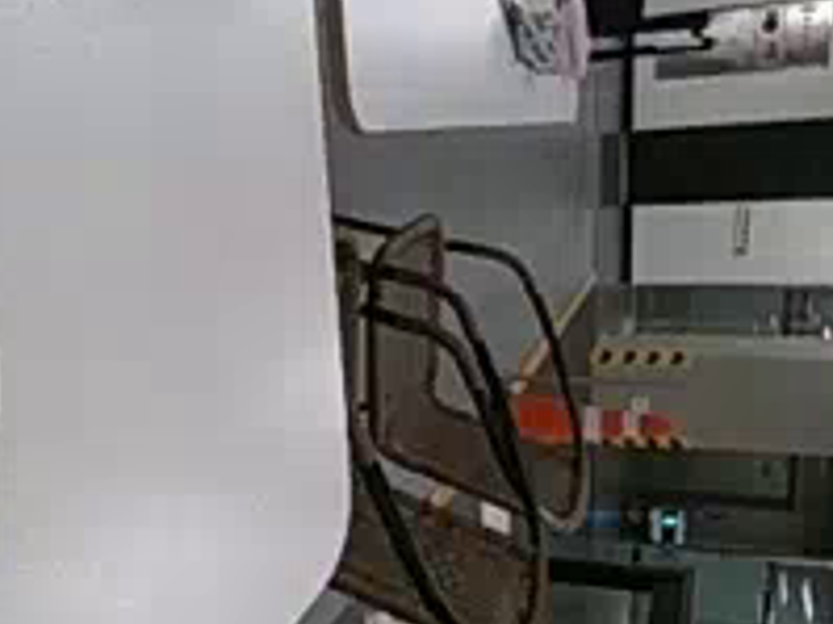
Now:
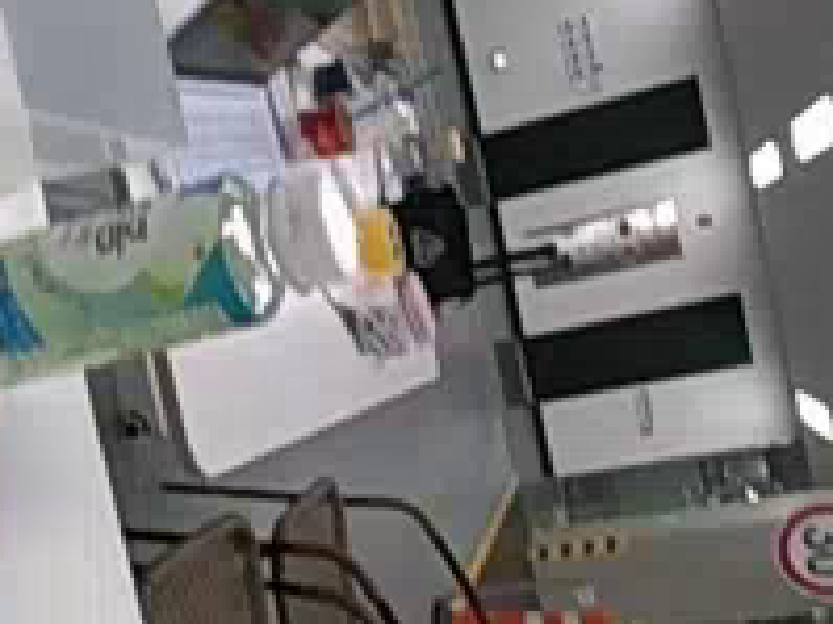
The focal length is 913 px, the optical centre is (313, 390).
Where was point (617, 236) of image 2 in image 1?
[761, 32]
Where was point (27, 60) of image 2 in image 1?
out of view
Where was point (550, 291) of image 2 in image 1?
[672, 83]
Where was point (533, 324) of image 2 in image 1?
[645, 119]
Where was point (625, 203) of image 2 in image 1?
out of view
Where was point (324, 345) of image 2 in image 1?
[484, 35]
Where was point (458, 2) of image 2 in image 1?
out of view
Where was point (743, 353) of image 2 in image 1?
out of view
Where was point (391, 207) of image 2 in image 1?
out of view
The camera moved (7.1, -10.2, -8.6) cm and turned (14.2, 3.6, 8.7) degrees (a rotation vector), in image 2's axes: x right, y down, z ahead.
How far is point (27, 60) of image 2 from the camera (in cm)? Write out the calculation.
Same point in image 1: out of view, so can't triangulate
Depth by eye ≈ 46.5 cm
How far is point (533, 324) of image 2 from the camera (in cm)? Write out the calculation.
Same point in image 1: (645, 119)
Lens distortion: small
Corrected for the turn = (645, 119) rotated by (-14.2, -3.6, -8.7) degrees = (543, 316)
Parallax in x = 543 - 533 = 10 px
Pixels from centre = 543 - 313 = 230 px
Depth = (focal length * move right - pixels from centre * move ahead) / parallax = (913 * 7.1 - 230 * (-8.6)) / 10 = (6482.3 - (-1978)) / 10 = 8460.3 / 10 = 846.0 cm
